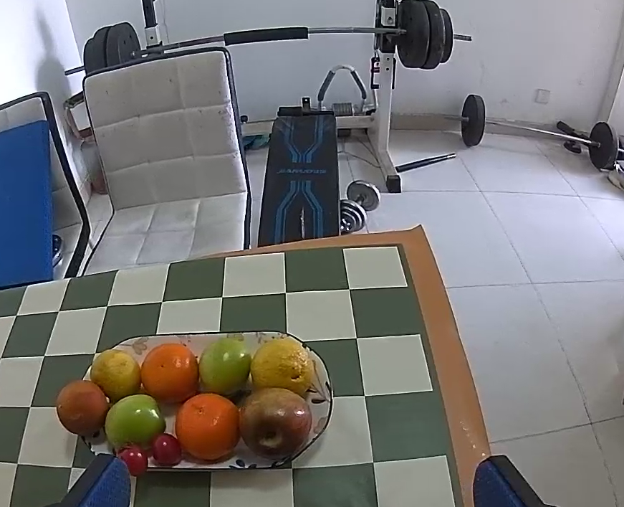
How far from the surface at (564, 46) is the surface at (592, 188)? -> 80cm
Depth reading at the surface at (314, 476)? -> 37cm
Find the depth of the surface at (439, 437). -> 39cm
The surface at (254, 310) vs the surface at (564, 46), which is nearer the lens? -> the surface at (254, 310)
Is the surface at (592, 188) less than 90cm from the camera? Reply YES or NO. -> NO
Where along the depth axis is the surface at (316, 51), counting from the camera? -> 199cm
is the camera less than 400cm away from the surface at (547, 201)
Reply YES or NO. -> YES
